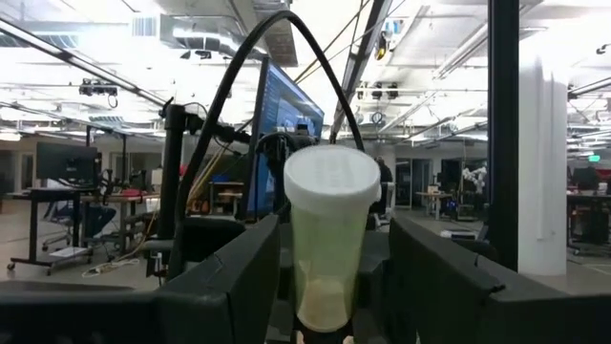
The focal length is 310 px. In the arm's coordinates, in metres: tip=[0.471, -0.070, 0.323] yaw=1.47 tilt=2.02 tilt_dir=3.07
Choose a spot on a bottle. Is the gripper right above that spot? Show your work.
Bottle: pixel (328, 238)
Where the gripper would land: (333, 303)
Gap right in the image: about -0.005 m
Gap up in the image: about -0.022 m, ignoring height (the point only appears above the landing spot because of the viewpoint)
Image right, in the arm's axes = (cos(yaw), sin(yaw)) = (cos(1.47), sin(1.47)) = (0.101, 0.995)
Image up, in the arm's axes = (-sin(yaw), cos(yaw)) = (-0.995, 0.101)
Move = gap right * image right + gap up * image up = -0.005 * (0.101, 0.995) + (-0.022) * (-0.995, 0.101) = (0.021, -0.007) m
Target = tip + move = (0.471, -0.070) + (0.021, -0.007) = (0.492, -0.077) m
Length of the move = sqrt(0.021^2 + (-0.007)^2) = 0.022 m
Lined up (within 0.02 m)? 0.022 >= 0.02, so no
